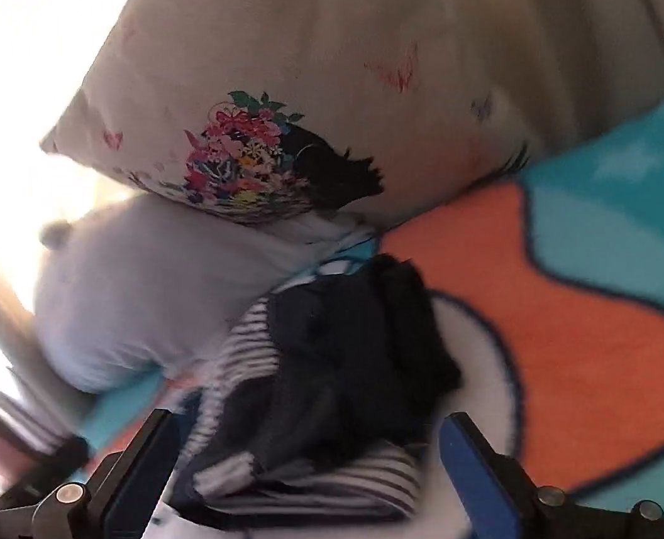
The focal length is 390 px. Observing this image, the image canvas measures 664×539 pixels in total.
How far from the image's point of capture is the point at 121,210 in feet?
1.22

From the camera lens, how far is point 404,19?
212 millimetres

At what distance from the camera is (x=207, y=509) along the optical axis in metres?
0.18

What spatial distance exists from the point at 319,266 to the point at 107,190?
326 mm

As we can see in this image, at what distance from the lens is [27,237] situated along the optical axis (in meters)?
0.42

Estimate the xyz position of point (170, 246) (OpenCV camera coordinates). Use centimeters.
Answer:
(-15.5, -2.4, 35.0)

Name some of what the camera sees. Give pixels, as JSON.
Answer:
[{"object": "curtain", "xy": [564, 1]}]

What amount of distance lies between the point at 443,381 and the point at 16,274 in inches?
23.42

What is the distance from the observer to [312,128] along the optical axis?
26.4cm

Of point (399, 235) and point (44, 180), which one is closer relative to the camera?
point (399, 235)

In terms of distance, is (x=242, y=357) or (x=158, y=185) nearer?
(x=242, y=357)

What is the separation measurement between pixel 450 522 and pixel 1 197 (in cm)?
57.2

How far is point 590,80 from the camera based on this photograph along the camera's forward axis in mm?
270

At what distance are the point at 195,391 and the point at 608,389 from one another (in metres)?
0.33

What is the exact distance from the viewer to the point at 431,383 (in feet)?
0.54

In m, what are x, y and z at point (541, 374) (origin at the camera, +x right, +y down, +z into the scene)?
(0.100, 0.047, 0.159)

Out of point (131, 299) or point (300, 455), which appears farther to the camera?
point (131, 299)

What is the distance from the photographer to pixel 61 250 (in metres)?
0.39
